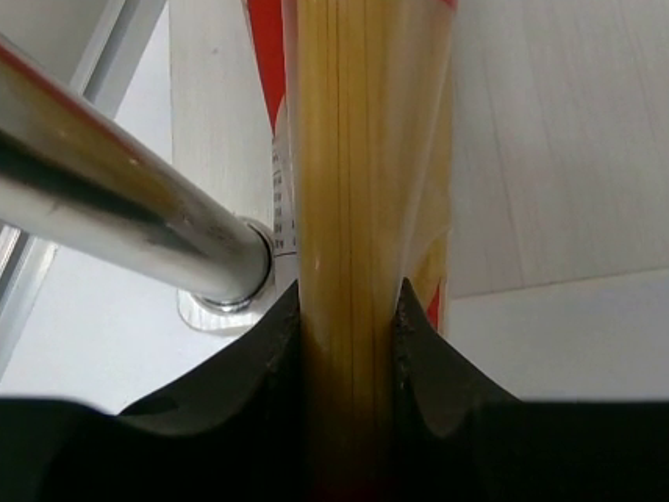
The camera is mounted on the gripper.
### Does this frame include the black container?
No.

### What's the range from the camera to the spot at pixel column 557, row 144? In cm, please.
18.2 centimetres.

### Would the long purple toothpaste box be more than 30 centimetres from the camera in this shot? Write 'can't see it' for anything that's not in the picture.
can't see it

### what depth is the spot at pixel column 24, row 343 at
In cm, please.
27.9 centimetres.

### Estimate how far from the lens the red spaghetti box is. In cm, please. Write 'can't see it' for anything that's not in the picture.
11.9 centimetres.

